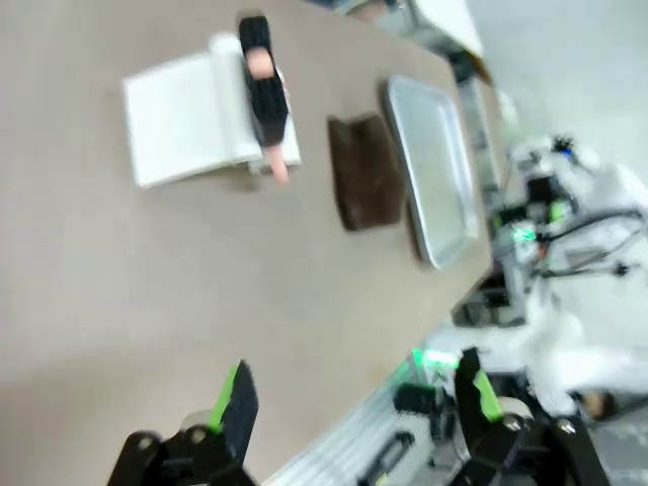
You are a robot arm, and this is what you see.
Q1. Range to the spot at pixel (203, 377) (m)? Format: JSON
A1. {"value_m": 0.317}

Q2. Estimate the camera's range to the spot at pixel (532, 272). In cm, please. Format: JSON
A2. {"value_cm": 209.2}

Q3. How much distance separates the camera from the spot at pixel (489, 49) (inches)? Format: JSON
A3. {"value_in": 114.5}

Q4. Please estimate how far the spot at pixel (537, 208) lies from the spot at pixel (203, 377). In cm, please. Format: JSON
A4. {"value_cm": 55.4}

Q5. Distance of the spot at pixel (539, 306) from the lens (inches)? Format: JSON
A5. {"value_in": 79.4}

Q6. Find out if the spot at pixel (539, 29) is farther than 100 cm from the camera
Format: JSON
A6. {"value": true}

